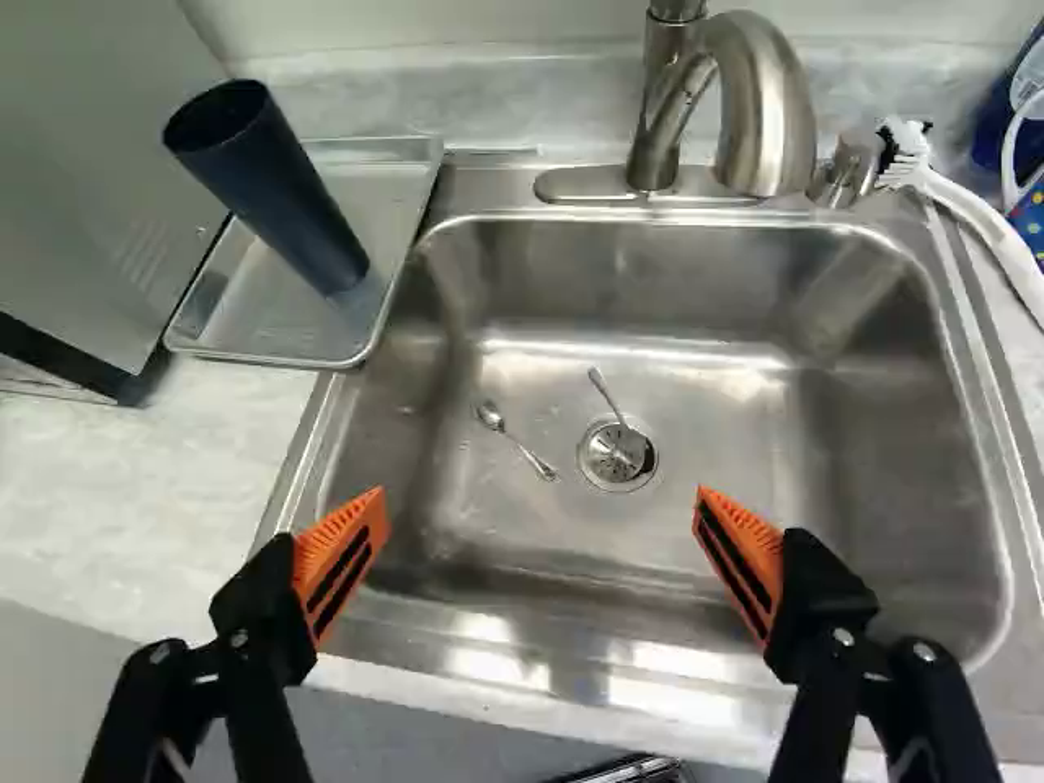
Input: If the steel faucet tows the dark cup behind it, which way is the pair heading in the image, left or right?
a: right
b: left
Output: a
Input: Moving the dark cup away from the photo's centre by pulling: which side is the puller on, left or right?
a: right
b: left
Output: b
Input: Would the dark cup need a longer hook than the steel faucet to pull it in to the camera?
a: no
b: yes
Output: b
Input: In a depth image where larger numbers mean farther from the camera, which would have the larger value, the steel faucet or the dark cup?
a: the dark cup
b: the steel faucet
Output: a
